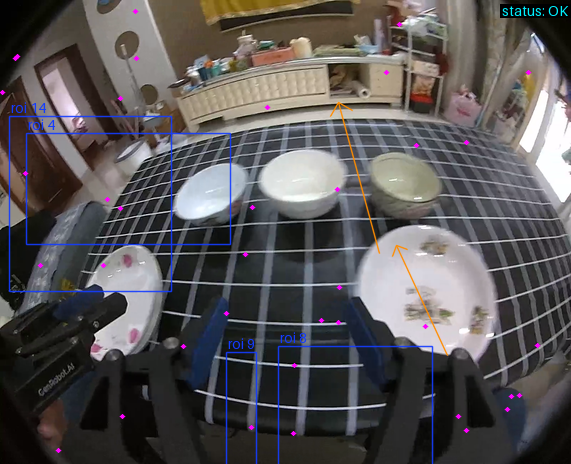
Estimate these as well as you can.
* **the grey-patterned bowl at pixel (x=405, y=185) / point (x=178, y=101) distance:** 174.8 cm.
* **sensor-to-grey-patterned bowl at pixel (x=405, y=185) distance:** 29.0 cm.
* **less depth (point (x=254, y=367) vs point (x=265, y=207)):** Point (x=254, y=367).
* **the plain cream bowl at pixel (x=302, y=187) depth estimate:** 32.3 cm.
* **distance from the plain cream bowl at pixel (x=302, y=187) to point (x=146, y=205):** 33.9 cm.
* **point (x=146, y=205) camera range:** 40.3 cm.
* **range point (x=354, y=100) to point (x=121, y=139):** 326.7 cm.
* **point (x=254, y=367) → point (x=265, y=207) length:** 22.5 cm.
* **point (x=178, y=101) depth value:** 128.0 cm.
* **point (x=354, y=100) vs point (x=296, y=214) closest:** Point (x=296, y=214).
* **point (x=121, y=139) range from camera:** 234.9 cm.
